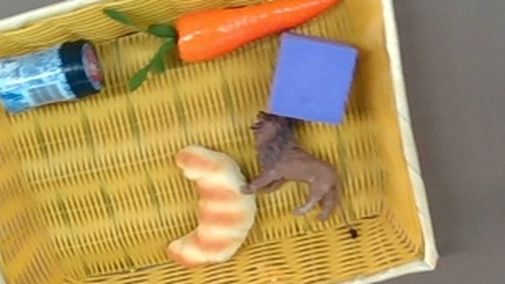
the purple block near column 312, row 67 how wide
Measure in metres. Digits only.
0.061
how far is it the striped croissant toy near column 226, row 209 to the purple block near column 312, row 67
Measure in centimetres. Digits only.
15.0
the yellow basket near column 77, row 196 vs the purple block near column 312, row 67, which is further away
yellow basket
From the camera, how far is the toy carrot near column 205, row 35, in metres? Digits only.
0.518
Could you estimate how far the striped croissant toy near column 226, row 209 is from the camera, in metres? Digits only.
0.561
